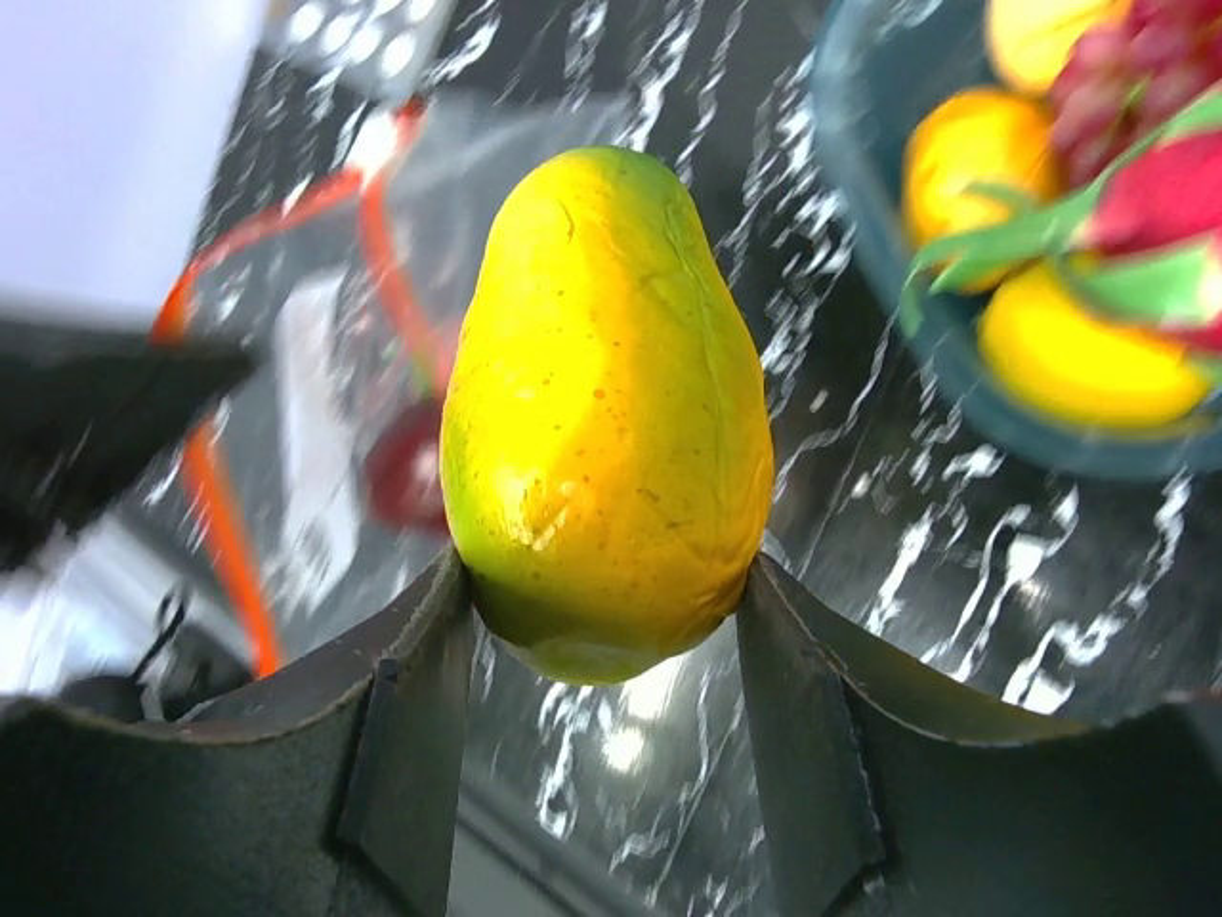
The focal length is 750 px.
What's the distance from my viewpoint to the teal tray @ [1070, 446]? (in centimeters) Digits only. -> 28.8
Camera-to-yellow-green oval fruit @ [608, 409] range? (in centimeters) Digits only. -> 12.0
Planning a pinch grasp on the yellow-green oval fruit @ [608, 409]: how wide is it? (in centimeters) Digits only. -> 6.0
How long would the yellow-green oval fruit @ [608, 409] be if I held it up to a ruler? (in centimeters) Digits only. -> 10.4
